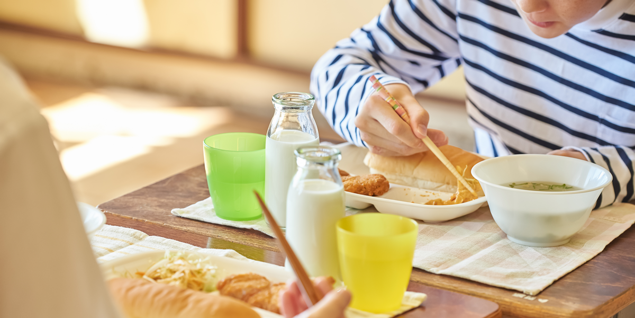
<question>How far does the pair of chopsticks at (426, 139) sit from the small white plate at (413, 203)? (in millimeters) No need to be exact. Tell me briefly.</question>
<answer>About 99mm apart.</answer>
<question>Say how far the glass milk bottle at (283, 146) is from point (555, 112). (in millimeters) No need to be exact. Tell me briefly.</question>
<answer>About 509mm.</answer>
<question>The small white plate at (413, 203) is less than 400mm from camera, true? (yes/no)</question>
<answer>No.</answer>
